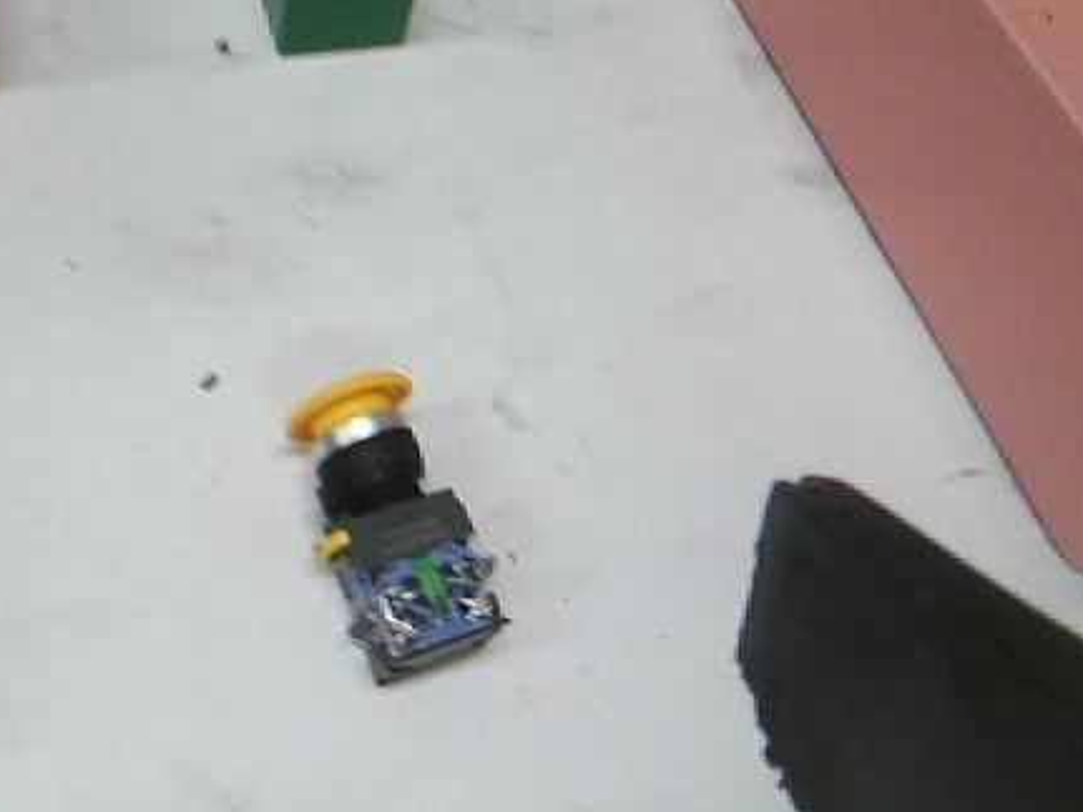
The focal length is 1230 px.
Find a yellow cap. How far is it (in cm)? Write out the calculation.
Location: (363, 393)
Opposite edges: (289, 427), (408, 378)
Span in pixels = sqrt((408 - 289)^2 + (427 - 378)^2) = 129 px
Real span ≈ 3.6 cm
Depth = focal length * real span / span in pixels = 1230 * 3.6 / 129 = 34.3 cm
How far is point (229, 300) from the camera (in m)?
0.386
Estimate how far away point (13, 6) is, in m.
0.441
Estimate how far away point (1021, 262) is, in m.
0.368
